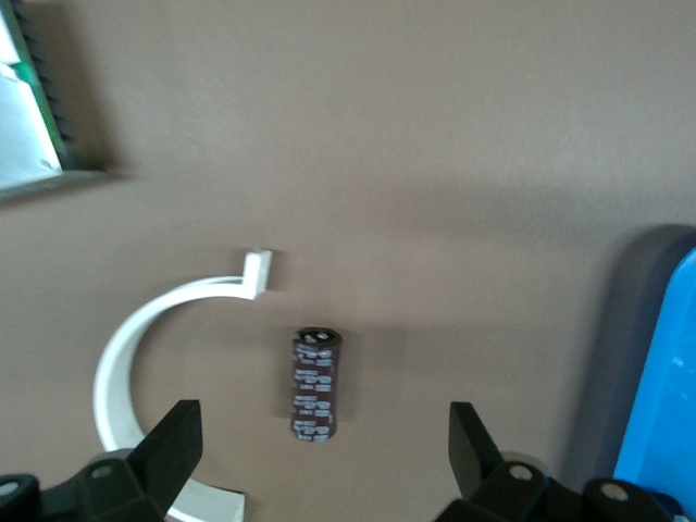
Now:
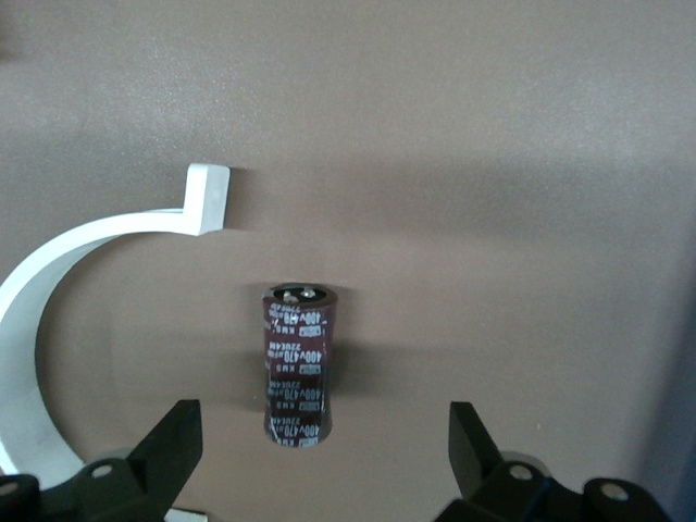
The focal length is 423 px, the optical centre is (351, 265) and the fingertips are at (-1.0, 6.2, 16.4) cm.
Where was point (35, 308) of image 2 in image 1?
[134, 347]
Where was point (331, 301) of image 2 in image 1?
[338, 342]
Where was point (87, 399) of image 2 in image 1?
[163, 407]
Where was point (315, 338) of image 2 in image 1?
[327, 367]
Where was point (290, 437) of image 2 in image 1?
[309, 434]
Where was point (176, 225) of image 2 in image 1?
[238, 293]
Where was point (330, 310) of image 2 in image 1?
[337, 348]
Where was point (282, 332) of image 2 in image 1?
[305, 362]
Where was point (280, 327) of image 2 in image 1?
[303, 360]
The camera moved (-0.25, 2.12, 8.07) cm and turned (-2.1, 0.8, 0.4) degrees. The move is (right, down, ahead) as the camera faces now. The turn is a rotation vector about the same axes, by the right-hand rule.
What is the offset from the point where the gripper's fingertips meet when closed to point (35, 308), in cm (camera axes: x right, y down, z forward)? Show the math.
Same point in image 1: (134, 347)
Lens distortion: small
With the camera's turn undone = (134, 347) rotated by (2.1, -0.8, -0.4) degrees = (128, 333)
Shift in x = 128 - 35 = 93 px
Pixels from centre = 128 - 351 = -223 px
Depth = (focal length * move right - pixels from centre * move ahead) / shift = (423 * (-0.25) - (-223) * 8.07) / 93 = (-105.75 - (-1799.61)) / 93 = 1693.86 / 93 = 18.2 cm
Right of the camera ~ -13.8 cm
Down from the camera ~ 1.9 cm
From the fingertips = (right, down, depth) - fingertips = (-13.8, 1.9, 18.2) - (-1.0, 6.2, 16.4) = (-12.8, -4.3, 1.8) cm
If I closed now, would that point be between the fingertips? no
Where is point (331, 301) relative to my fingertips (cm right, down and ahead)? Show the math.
Same point in image 1: (338, 342)
Lens distortion: small
With the camera's turn undone = (338, 342) rotated by (2.1, -0.8, -0.4) degrees = (333, 326)
Shift in y = 326 - 301 = 25 px
Pixels from centre = 326 - 265 = 61 px
Depth = (focal length * move down - pixels from centre * move ahead) / shift = (423 * 2.12 - 61 * 8.07) / 25 = (896.76 - 492.27) / 25 = 404.49 / 25 = 16.2 cm
Right of the camera = (x - centre x) * depth / focal length = (331 - 351) * 16.2 / 423 = -0.8 cm
Down from the camera = (y - centre y) * depth / focal length = (301 - 265) * 16.2 / 423 = 1.4 cm
From the fingertips = (right, down, depth) - fingertips = (-0.8, 1.4, 16.2) - (-1.0, 6.2, 16.4) = (0.2, -4.8, -0.2) cm
If I closed now, would that point be between the fingertips? no
